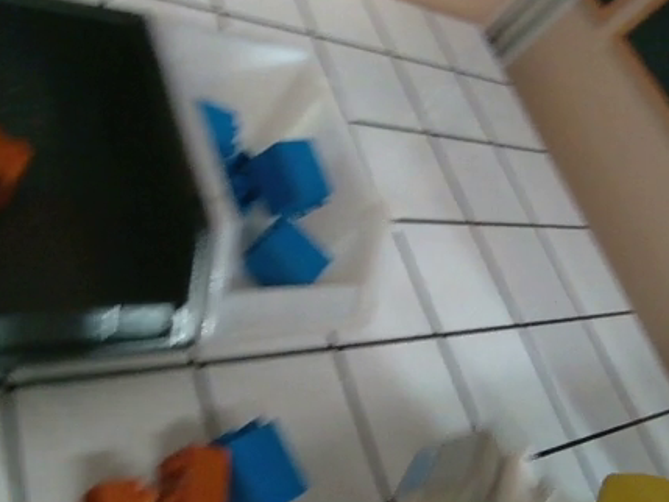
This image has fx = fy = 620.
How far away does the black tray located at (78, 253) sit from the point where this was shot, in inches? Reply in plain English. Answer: Approximately 13 in.
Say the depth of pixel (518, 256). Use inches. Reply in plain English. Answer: Pixel (518, 256) sits about 23 in away.
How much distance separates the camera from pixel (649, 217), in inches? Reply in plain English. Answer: Depth: 28 in.
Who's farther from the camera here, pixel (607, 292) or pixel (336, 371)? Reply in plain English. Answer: Pixel (607, 292), I'd say.
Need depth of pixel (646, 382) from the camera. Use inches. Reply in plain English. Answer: About 23 in.
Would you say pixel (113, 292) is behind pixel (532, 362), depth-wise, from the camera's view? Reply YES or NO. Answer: NO
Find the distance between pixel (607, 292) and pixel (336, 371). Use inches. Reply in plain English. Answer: Roughly 15 in.
